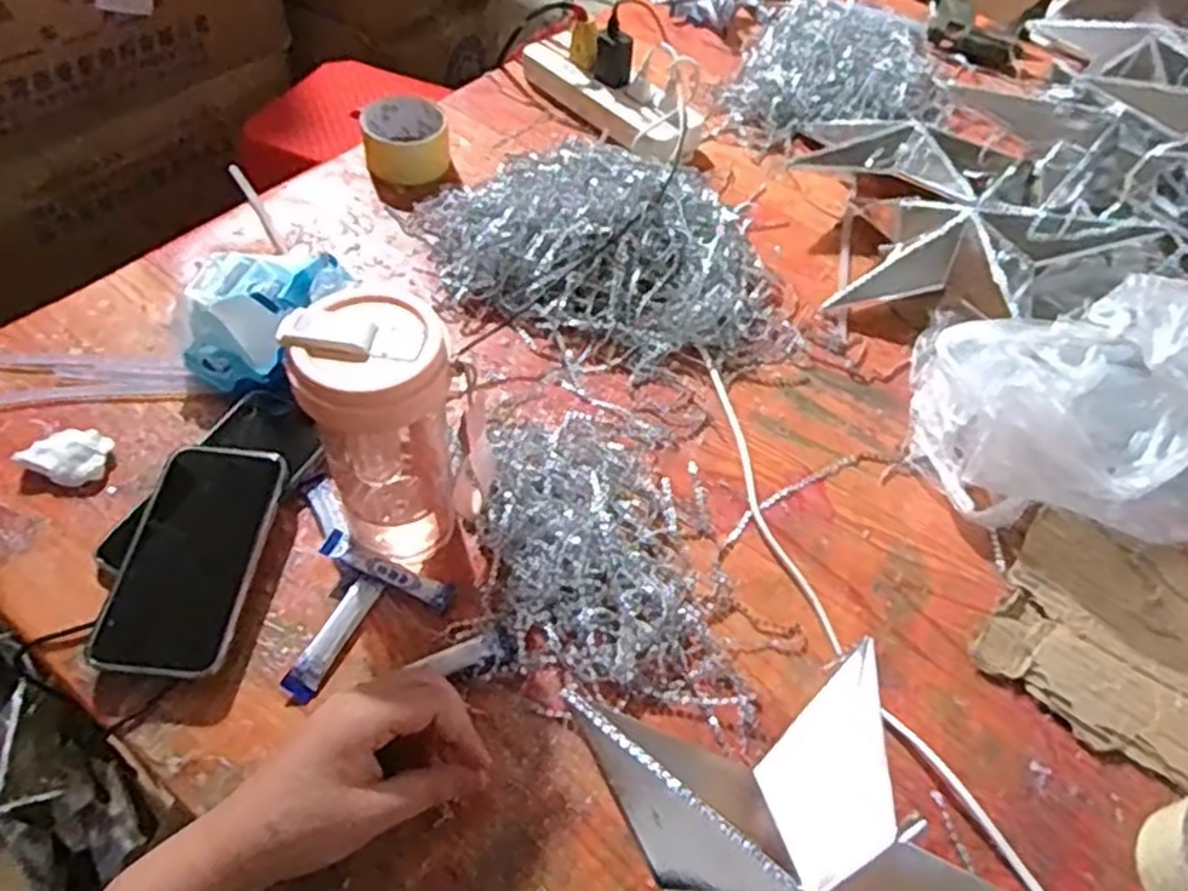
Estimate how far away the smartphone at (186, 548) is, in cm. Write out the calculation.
Edges: (239, 450), (148, 676)
True size across the line of sight ~ 15.3 cm
Apparent size = sqrt((239 - 148)**2 + (676 - 450)**2) = 244 px
Focal length ~ 820 px
Depth = focal length * true size / apparent size = 820 * 15.3 / 244 = 51.4 cm
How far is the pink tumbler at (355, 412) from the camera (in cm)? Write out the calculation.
Edges: (321, 298), (430, 557)
True size across the line of sight ~ 16.7 cm
Apparent size = sqrt((430 - 321)**2 + (557 - 298)**2) = 281 px
Depth = focal length * true size / apparent size = 820 * 16.7 / 281 = 48.7 cm
